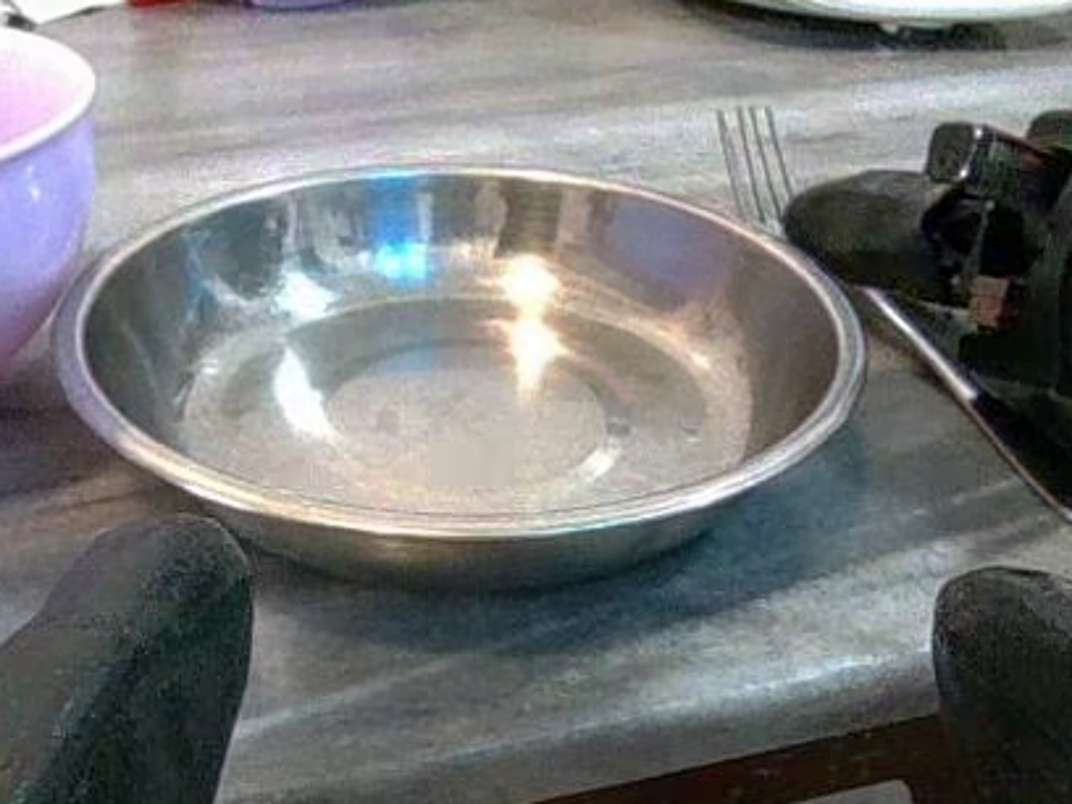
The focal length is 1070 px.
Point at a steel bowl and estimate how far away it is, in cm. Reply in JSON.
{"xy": [424, 377], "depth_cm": 25.0}
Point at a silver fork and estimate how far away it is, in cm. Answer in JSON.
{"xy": [1060, 476], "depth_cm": 23.6}
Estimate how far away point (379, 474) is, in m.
0.23
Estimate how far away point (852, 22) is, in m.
0.56
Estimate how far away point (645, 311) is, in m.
0.26
